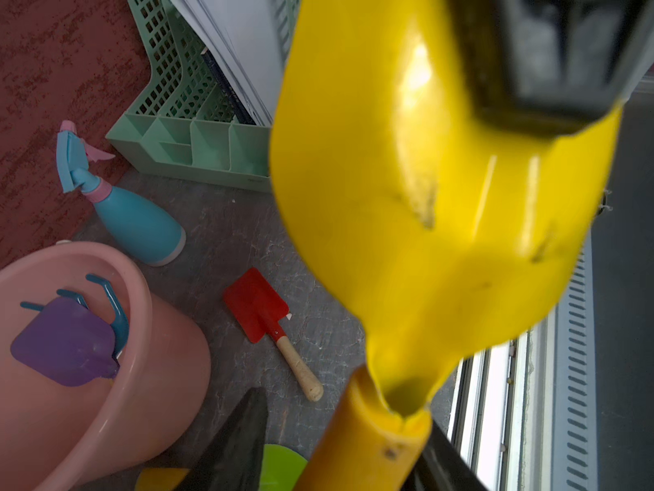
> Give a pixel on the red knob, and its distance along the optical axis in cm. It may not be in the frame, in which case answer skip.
skip
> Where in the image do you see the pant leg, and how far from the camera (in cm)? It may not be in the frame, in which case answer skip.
skip
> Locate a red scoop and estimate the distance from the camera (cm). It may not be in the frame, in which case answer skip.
(256, 304), 41 centimeters
